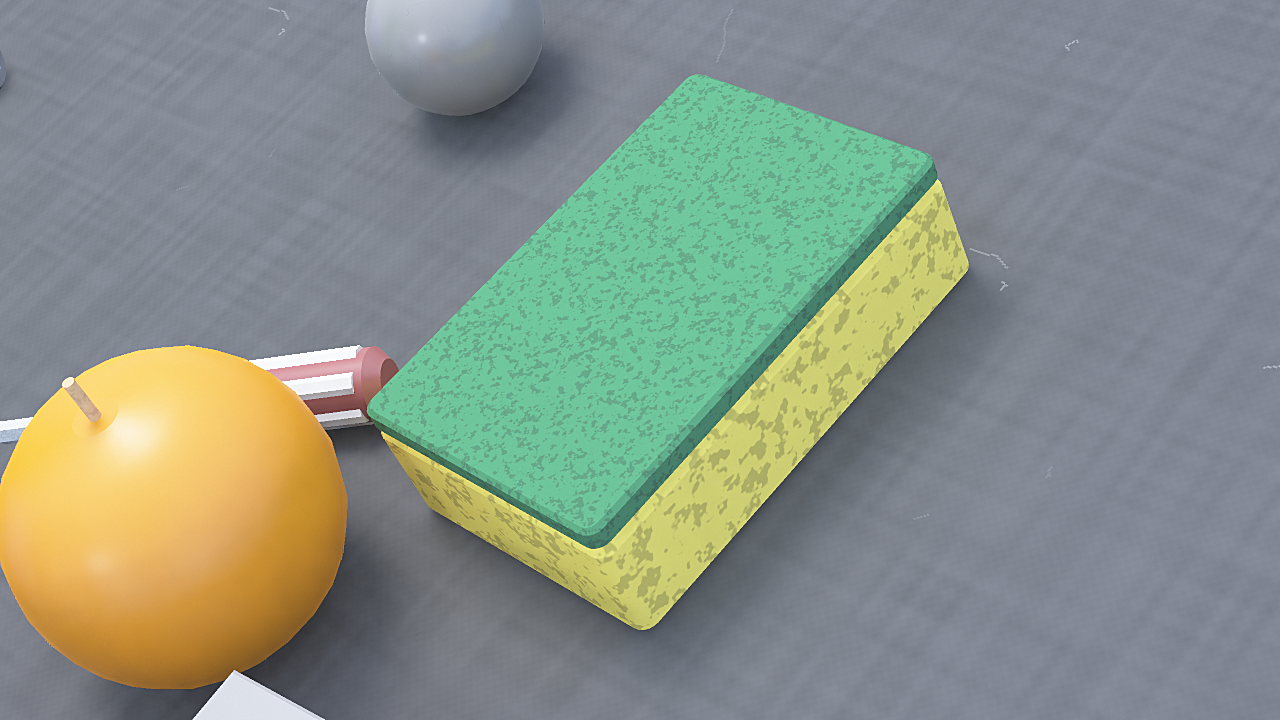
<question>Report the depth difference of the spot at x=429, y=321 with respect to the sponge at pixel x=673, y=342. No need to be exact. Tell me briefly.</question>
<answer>Depth-wise, the spot at x=429, y=321 exceeds the sponge at pixel x=673, y=342 by 3 inches.</answer>
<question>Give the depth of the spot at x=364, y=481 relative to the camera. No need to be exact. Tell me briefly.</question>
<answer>The spot at x=364, y=481 sits 19 inches from the camera.</answer>
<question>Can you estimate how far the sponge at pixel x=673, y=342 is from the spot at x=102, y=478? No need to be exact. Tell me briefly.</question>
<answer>distance from the spot at x=102, y=478 to the sponge at pixel x=673, y=342 is roughly 4 inches</answer>
